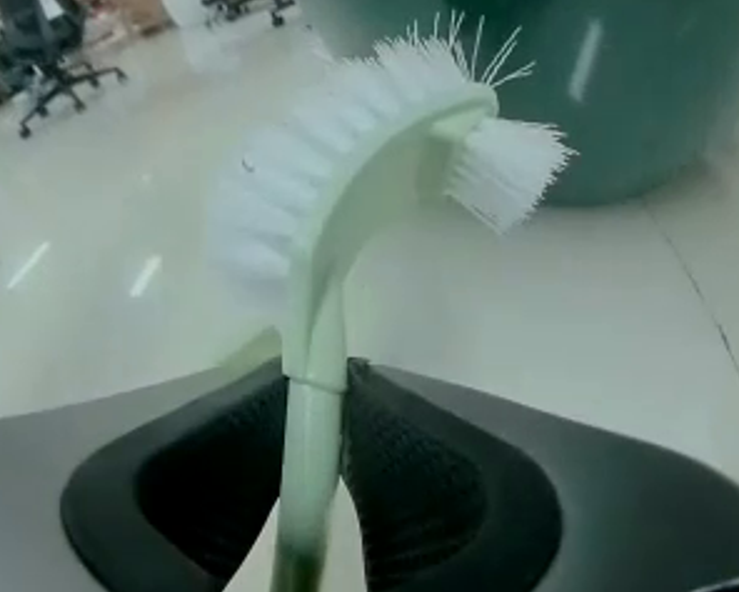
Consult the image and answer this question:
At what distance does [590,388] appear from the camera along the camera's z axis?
0.350 metres

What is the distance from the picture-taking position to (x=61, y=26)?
1.571m

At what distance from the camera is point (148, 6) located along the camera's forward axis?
442.0 centimetres

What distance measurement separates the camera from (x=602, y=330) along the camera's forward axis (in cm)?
37.8

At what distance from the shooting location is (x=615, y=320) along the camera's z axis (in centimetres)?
38.1

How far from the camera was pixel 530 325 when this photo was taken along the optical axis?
0.402 meters

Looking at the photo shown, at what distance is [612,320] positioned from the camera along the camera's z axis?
1.252 feet
